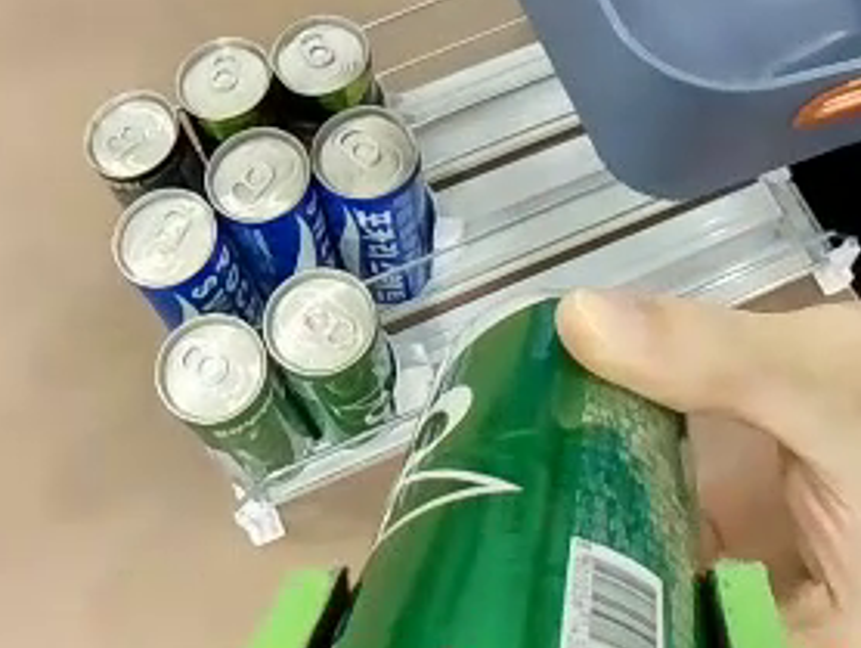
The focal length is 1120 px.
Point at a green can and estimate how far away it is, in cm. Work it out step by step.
Pixel: (215, 376)
Edges: (183, 424), (273, 375)
Apparent size = √((273 − 183)² + (424 − 375)²) = 102 px
Actual size ≈ 4.6 cm
Depth = focal length × actual size ÷ apparent size = 1120 × 4.6 ÷ 102 = 50.5 cm
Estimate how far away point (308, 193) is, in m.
0.527
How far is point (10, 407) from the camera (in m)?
0.631
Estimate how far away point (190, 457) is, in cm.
61.8
